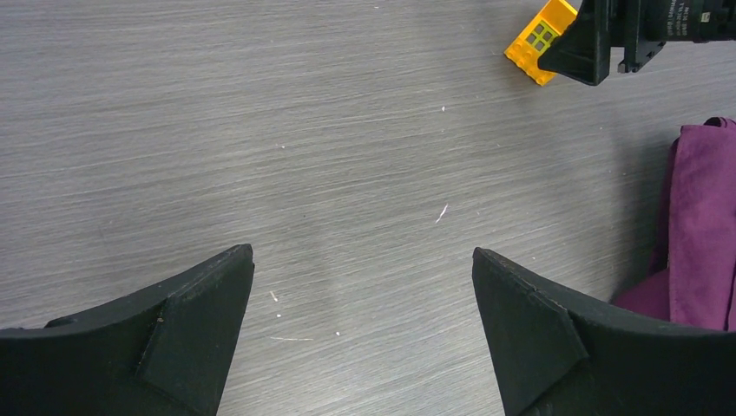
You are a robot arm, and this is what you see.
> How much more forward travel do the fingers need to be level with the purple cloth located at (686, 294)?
3.3 in
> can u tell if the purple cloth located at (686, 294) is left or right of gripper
Right
